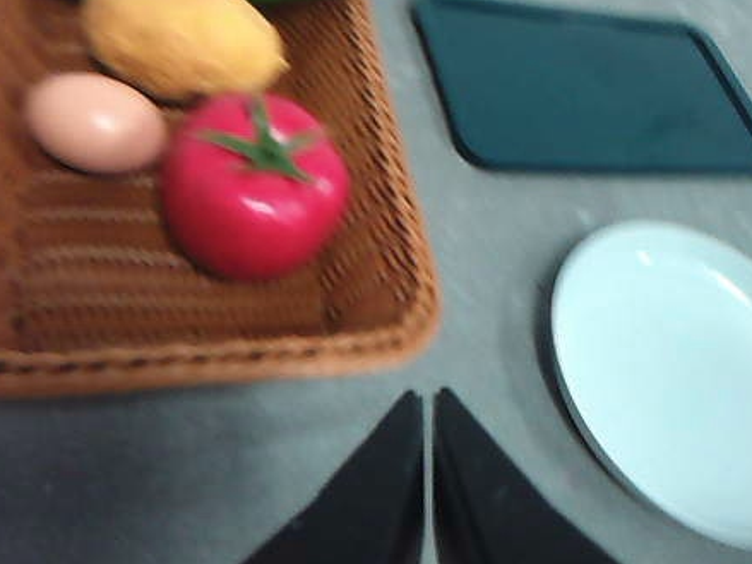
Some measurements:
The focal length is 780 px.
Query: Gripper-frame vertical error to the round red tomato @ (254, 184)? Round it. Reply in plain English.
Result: It's 2 centimeters down.
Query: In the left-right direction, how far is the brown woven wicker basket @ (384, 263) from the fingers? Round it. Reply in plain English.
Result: Should be 2 centimeters to the left.
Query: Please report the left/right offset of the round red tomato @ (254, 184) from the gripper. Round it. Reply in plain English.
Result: Estimate: 7 centimeters to the left.
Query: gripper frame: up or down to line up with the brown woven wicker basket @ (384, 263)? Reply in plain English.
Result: Go down.
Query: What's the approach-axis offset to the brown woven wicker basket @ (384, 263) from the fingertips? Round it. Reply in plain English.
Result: Approx. 21 centimeters.
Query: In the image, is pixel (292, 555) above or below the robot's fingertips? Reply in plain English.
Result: In the image, pixel (292, 555) is below the robot's fingertips.
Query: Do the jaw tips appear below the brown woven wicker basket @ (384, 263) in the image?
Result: Yes.
